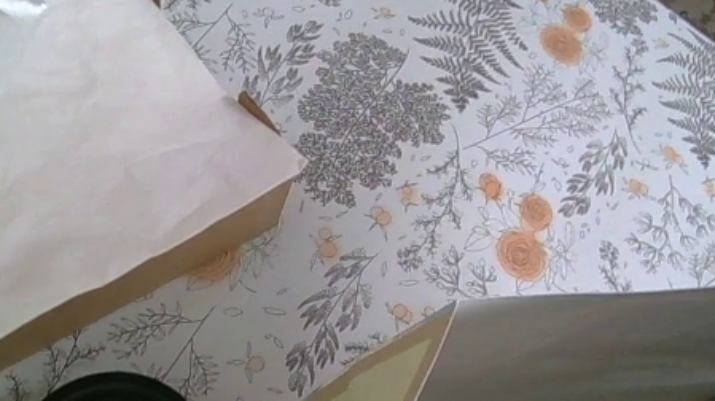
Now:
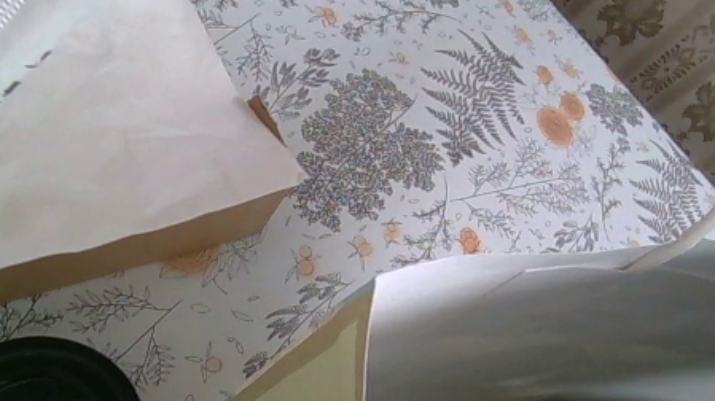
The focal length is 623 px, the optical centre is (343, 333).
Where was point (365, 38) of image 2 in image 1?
[345, 1]
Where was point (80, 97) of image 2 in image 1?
[74, 134]
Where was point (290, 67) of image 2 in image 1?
[275, 50]
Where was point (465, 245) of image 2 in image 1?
[487, 191]
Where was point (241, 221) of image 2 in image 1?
[253, 220]
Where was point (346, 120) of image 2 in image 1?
[341, 90]
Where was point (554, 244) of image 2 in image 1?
[581, 169]
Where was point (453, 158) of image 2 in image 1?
[458, 104]
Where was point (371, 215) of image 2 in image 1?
[385, 182]
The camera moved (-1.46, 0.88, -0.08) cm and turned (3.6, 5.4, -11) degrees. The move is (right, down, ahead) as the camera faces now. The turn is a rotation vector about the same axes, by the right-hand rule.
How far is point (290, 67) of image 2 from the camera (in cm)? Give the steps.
In image 1: (275, 50)
Lens distortion: small
Corrected for the turn = (275, 50) rotated by (-3.6, -5.4, 11) degrees = (269, 80)
Disparity in x = 269 - 290 = -21 px
Pixels from centre = 269 - 343 = -74 px
Depth = (focal length * move right - pixels from centre * move ahead) / disparity = (623 * (-1.46) - (-74) * (-0.08)) / (-21) = (-909.58 - 5.92) / (-21) = -915.5 / (-21) = 43.6 cm
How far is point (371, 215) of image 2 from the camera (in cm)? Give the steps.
In image 1: (385, 182)
Lens distortion: small
Corrected for the turn = (385, 182) rotated by (-3.6, -5.4, 11) degrees = (350, 228)
Disparity in x = 350 - 371 = -21 px
Pixels from centre = 350 - 343 = 7 px
Depth = (focal length * move right - pixels from centre * move ahead) / disparity = (623 * (-1.46) - 7 * (-0.08)) / (-21) = (-909.58 - (-0.56)) / (-21) = -909.02 / (-21) = 43.3 cm
